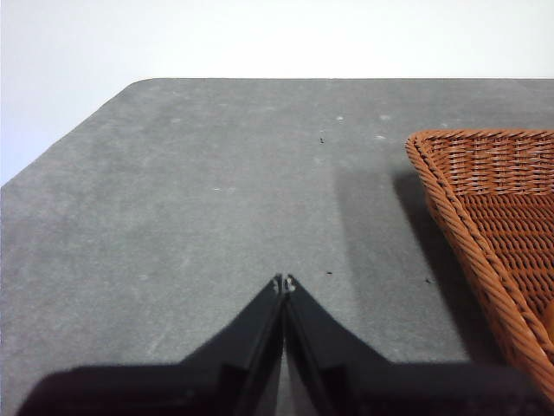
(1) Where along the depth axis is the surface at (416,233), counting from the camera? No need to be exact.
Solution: 343 mm
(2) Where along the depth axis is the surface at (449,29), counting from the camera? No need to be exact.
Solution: 694 mm
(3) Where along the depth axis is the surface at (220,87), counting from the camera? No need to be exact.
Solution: 703 mm
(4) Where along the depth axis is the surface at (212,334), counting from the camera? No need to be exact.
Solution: 255 mm
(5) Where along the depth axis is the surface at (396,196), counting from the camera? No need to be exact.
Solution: 395 mm
